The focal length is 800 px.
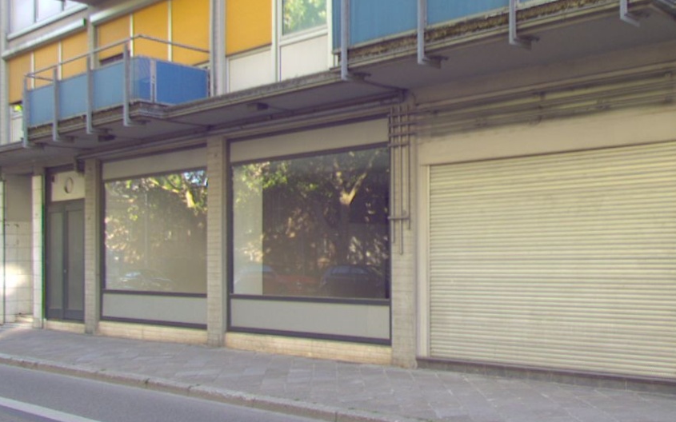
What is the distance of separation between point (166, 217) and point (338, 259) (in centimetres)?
536

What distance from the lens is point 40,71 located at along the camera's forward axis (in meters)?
17.8

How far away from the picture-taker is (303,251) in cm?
1987

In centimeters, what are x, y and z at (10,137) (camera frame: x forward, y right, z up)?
(1885, -756, 162)

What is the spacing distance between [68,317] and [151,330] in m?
3.07

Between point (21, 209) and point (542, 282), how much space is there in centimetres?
1392

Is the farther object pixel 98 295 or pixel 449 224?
pixel 98 295

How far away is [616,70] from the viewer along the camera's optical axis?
338 inches

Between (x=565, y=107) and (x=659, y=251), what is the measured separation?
1.85 metres

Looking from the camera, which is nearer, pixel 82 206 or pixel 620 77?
pixel 620 77

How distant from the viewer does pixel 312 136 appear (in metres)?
11.8

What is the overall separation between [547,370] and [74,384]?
20.6ft

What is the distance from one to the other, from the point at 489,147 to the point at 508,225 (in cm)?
97

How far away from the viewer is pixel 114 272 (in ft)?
52.7

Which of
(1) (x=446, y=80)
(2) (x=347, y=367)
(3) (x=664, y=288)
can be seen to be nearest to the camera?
(3) (x=664, y=288)

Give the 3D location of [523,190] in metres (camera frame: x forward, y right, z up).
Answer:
(9.38, 2.21, 0.23)

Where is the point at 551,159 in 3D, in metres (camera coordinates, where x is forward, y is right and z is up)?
(9.04, 2.45, 0.57)

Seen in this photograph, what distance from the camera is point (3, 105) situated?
18.9m

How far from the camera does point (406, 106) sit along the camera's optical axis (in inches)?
410

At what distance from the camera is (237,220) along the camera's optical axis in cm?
1328

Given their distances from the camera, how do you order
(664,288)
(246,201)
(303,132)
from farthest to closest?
(246,201), (303,132), (664,288)

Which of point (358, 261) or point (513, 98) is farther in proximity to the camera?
point (358, 261)

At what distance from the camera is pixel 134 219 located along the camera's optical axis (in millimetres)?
16502
